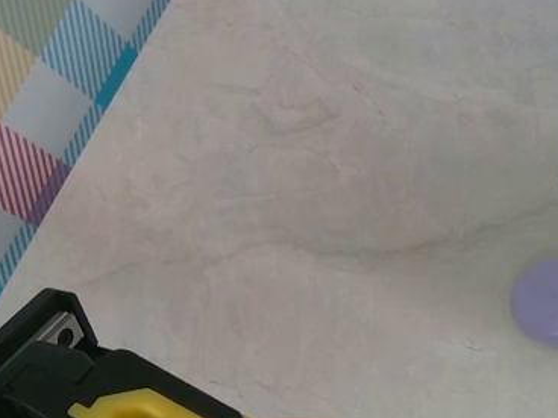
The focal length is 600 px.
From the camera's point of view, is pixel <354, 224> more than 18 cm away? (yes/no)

Yes

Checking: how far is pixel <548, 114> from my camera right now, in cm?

40.0 cm

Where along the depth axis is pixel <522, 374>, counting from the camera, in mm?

332 mm

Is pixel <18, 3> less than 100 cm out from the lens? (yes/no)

Yes

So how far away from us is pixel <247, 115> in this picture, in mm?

562 mm

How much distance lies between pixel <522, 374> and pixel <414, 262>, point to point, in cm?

10.0 cm

